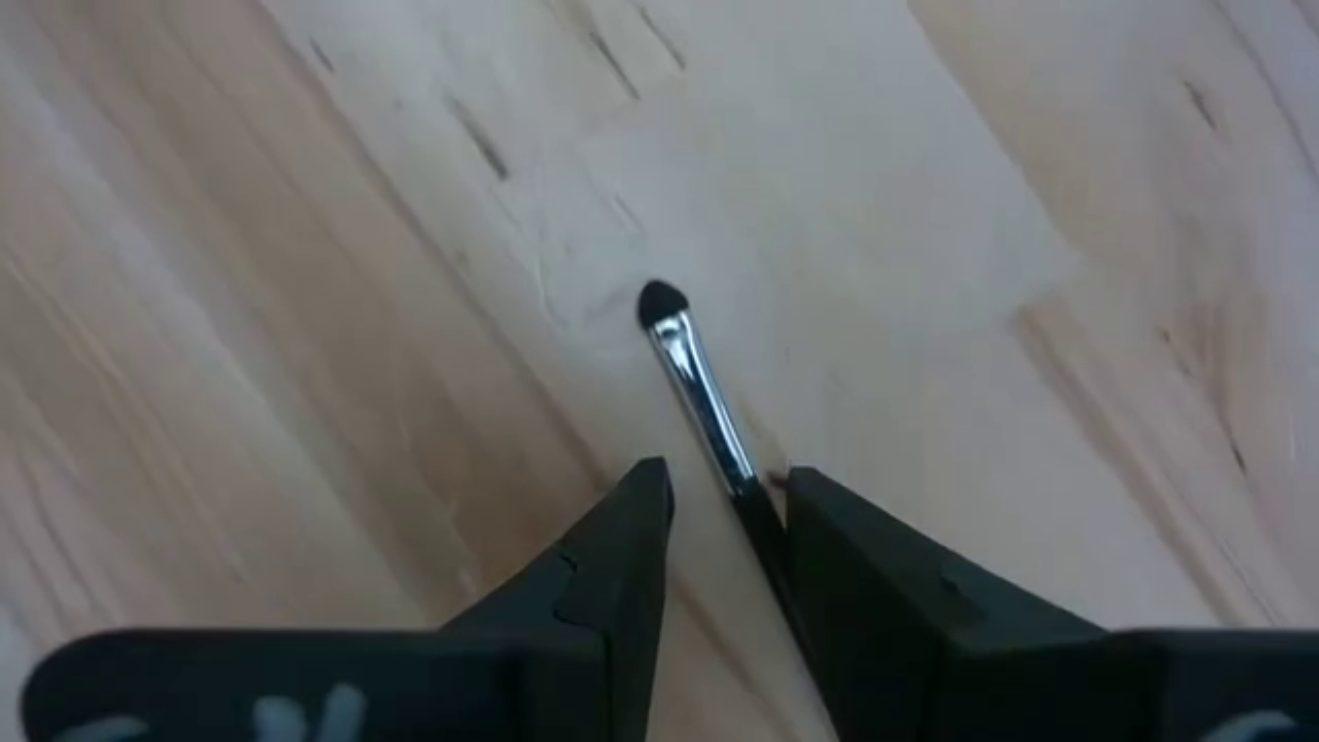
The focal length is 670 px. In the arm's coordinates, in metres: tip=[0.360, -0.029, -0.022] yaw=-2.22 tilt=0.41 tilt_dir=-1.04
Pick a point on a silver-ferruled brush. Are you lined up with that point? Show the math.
Silver-ferruled brush: pixel (691, 372)
Spot straight below the gripper: (727, 490)
Gap right in the image ≈ -0.007 m
Gap up in the image ≈ 0.019 m
Image right, in the arm's axes = (cos(yaw), sin(yaw)) = (cos(-2.22), sin(-2.22)) = (-0.605, -0.797)
Image up, in the arm's axes = (-sin(yaw), cos(yaw)) = (0.797, -0.605)
Move = gap right · image right + gap up · image up = -0.007 · (-0.605, -0.797) + 0.019 · (0.797, -0.605) = (0.019, -0.006) m
New position = tip + move = (0.360, -0.029) + (0.019, -0.006) = (0.379, -0.035) m
Distance to move = √(0.019² + (-0.006)²) = 0.01992 m
Lined up (within 0.02 m)? 0.01992 < 0.02, so yes
